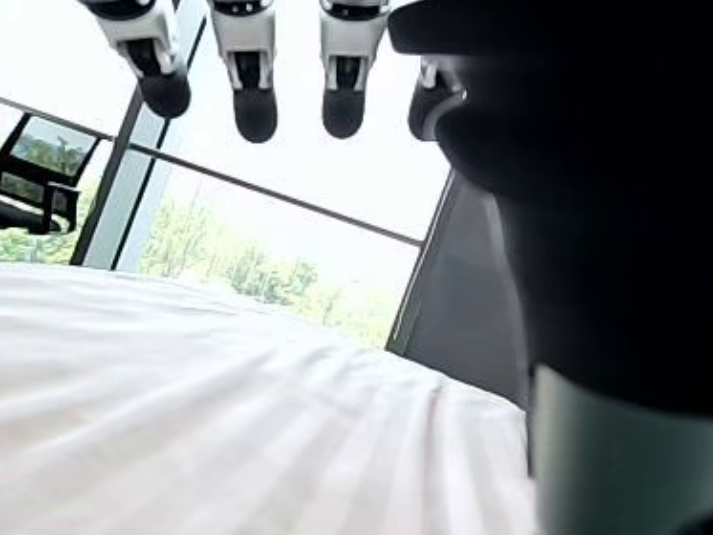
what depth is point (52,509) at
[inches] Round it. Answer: 9
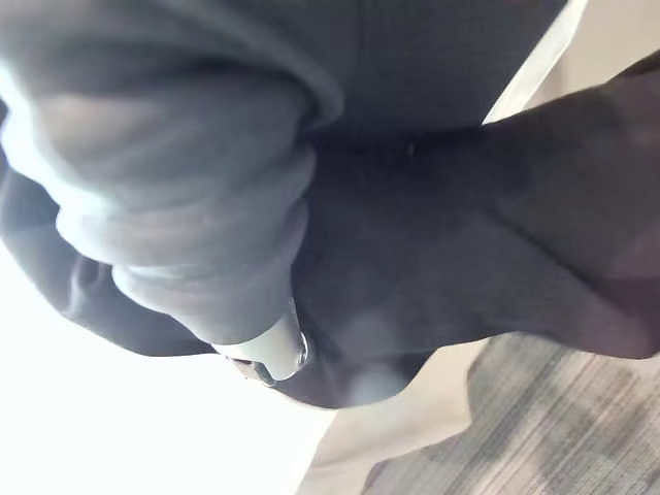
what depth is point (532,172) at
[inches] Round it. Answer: 3
